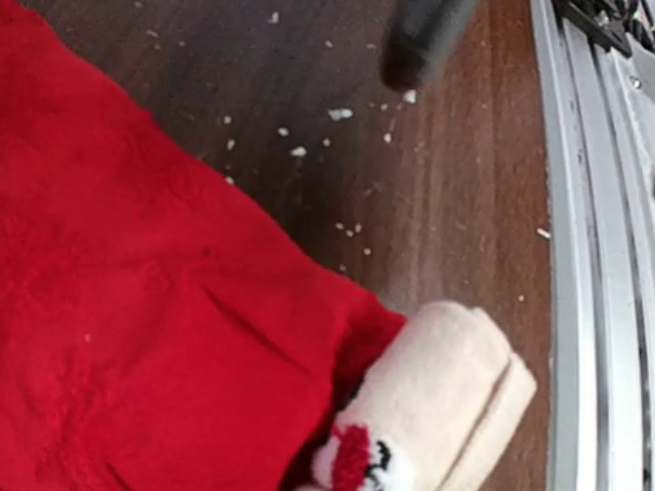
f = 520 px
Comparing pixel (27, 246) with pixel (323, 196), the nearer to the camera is pixel (27, 246).
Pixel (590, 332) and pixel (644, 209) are 3.7 inches apart.
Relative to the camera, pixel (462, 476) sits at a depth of 3.4 inches.
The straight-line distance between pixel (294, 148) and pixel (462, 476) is 3.6 inches.
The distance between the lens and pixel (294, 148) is 5.4 inches.
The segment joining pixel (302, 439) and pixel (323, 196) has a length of 2.6 inches.
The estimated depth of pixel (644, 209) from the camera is 8.6 inches.
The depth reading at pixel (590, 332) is 6.5 inches.
